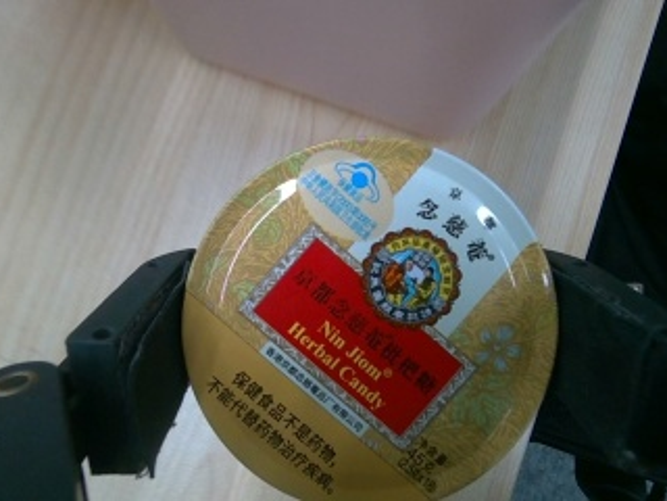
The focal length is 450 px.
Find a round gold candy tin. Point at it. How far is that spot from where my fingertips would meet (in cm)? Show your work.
Where the fingertips would meet: pixel (355, 276), depth ≈ 11.2 cm
Round gold candy tin: pixel (372, 307), depth ≈ 7.7 cm
Forward = object depth - fingertip depth = 7.7 - 11.2 = -3.5 cm
Right of the fingertips ≈ -0.1 cm
Down from the fingertips ≈ 0.3 cm
Distance = √(forward² + right² + down²) = √((-3.5)² + (-0.1)² + 0.3²) = 3.5 cm
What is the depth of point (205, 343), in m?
0.08
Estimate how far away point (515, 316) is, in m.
0.08
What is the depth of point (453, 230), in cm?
7.6
